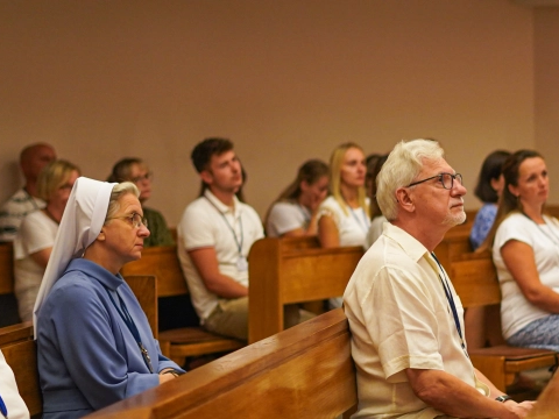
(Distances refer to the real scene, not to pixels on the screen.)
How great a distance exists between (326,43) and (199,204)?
351 cm

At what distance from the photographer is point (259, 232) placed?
5.44 metres

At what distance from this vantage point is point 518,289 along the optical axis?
464 cm

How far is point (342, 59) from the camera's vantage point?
858 cm

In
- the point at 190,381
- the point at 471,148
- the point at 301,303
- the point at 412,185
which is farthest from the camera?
the point at 471,148

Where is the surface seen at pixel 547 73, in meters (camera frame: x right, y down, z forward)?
(2.18, -1.11, 9.77)

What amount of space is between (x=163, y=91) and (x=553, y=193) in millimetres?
3720

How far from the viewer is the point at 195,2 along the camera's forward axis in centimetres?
773

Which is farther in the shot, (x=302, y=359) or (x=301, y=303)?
(x=301, y=303)

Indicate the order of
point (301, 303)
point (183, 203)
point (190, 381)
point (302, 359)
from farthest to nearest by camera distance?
point (183, 203) > point (301, 303) > point (302, 359) > point (190, 381)

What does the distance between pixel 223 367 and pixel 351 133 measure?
656 cm

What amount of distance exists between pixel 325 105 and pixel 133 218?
5.74m

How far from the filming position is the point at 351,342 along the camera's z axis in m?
2.75

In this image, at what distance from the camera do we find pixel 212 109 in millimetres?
7847

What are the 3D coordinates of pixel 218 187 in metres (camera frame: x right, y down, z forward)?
(-0.26, -0.09, 5.34)

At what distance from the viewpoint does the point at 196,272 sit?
5073 mm

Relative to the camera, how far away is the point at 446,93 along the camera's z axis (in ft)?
30.2

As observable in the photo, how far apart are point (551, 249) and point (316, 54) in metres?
3.98

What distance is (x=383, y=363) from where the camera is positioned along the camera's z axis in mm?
2613

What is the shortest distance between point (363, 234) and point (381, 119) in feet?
9.36

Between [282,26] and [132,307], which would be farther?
[282,26]

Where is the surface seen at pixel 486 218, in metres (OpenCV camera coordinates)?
(0.94, 0.04, 5.52)
